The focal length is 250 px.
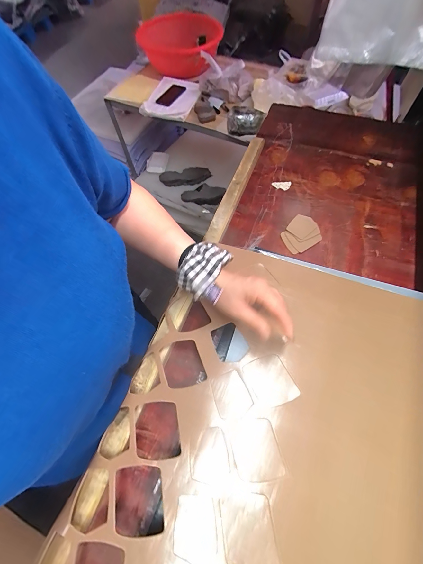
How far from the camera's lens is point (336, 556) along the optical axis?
11.63 inches

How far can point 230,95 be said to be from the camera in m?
1.111

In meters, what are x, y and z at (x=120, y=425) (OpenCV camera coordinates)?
(-0.132, 0.208, 0.366)

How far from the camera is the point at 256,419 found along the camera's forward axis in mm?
342

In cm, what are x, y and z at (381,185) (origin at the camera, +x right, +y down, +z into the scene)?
(40.6, -23.2, 60.4)

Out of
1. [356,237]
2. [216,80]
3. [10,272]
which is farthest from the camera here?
[216,80]

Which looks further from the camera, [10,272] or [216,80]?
[216,80]

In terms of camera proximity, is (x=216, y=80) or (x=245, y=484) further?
(x=216, y=80)

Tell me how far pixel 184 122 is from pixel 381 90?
758 mm

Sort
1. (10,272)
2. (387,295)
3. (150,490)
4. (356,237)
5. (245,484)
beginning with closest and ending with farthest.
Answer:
(10,272) → (245,484) → (150,490) → (387,295) → (356,237)

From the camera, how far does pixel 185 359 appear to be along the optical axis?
0.425 metres

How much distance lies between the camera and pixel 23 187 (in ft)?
0.576

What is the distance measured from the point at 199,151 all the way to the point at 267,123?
3.133ft

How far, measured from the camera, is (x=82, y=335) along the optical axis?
208 mm

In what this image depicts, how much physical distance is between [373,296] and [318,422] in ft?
0.723

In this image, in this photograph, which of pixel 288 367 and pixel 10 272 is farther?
pixel 288 367

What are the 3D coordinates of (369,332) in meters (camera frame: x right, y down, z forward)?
(0.245, 0.079, 0.393)

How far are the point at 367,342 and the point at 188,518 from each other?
338 millimetres

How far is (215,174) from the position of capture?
5.158 feet

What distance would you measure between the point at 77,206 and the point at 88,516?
387 mm

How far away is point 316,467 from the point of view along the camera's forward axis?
0.327 m

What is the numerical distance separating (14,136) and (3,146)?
1.2 cm

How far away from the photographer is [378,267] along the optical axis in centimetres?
50.2
